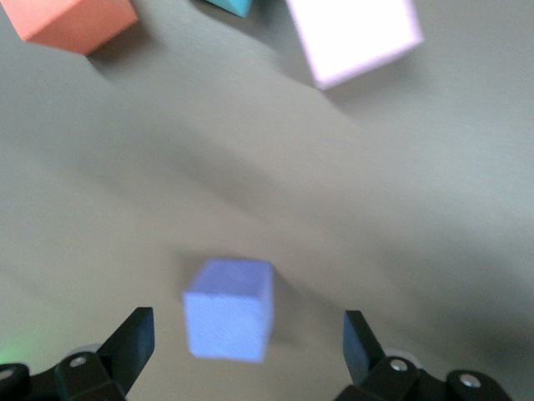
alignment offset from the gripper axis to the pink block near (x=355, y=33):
right by 0.059 m; up by 0.156 m
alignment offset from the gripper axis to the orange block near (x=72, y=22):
left by 0.126 m; up by 0.182 m
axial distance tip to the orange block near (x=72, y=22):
0.073 m
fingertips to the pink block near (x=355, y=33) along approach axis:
0.032 m
